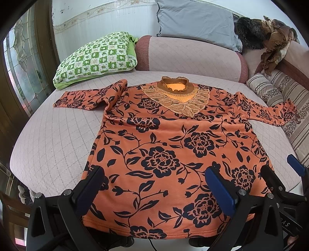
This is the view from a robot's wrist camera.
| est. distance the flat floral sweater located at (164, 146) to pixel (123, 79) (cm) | 30.2 |
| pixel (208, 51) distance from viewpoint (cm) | 49.4 |
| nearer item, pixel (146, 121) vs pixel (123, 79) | pixel (146, 121) |
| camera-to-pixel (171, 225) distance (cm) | 15.3 |
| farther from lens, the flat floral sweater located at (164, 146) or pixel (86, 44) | pixel (86, 44) |
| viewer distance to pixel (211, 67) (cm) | 53.6 |
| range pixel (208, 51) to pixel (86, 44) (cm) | 70.7 |
